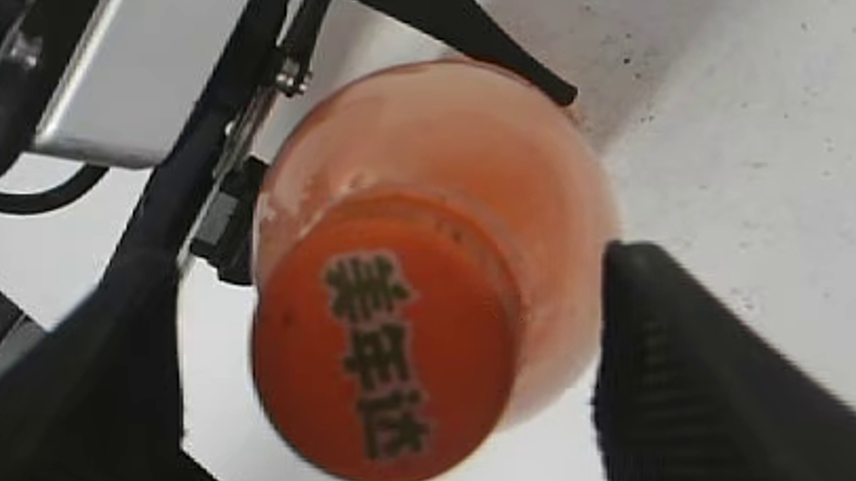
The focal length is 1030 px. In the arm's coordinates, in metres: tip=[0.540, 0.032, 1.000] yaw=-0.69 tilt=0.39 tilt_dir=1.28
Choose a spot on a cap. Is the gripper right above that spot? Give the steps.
Cap: at (386, 344)
Going straight down, the gripper lands at: (390, 330)
Error right in the picture ≈ 0.001 m
Error up in the picture ≈ 0.002 m
Picture right, in the arm's axes = (cos(yaw), sin(yaw)) = (cos(-0.69), sin(-0.69)) = (0.771, -0.637)
Picture up, in the arm's axes = (-sin(yaw), cos(yaw)) = (0.637, 0.771)
Move = error right · picture right + error up · picture up = 0.001 · (0.771, -0.637) + 0.002 · (0.637, 0.771) = (0.002, 0.001) m
Target = tip + move = (0.540, 0.032) + (0.002, 0.001) = (0.542, 0.033) m
Distance to move = √(0.002² + 0.001²) = 0.002 m
Lined up (within 0.02 m)? 0.002 < 0.02, so yes
